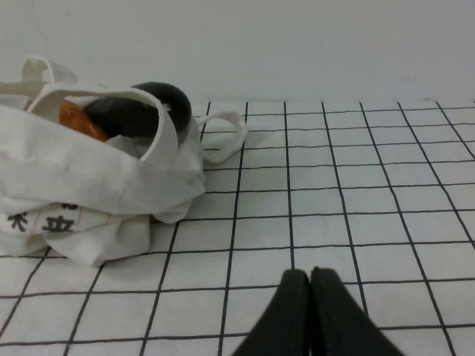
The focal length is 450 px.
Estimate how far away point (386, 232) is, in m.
0.393
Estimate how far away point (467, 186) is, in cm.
45.3
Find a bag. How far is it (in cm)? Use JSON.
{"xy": [69, 191], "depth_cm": 28.8}
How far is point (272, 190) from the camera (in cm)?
44.2
